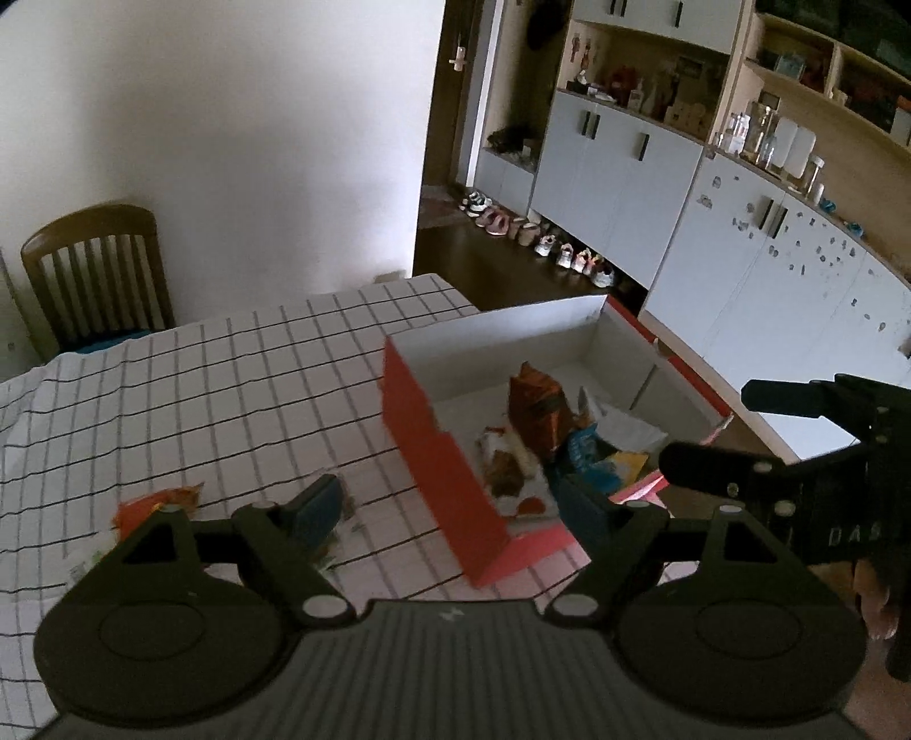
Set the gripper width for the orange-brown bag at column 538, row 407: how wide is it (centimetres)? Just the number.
7.7
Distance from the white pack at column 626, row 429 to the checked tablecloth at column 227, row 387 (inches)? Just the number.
17.4
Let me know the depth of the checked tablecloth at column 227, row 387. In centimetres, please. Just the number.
43.7
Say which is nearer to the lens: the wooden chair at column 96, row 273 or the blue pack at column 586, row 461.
blue pack
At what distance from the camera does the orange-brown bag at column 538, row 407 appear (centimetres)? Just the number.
38.5
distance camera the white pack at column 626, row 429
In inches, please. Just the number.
16.7
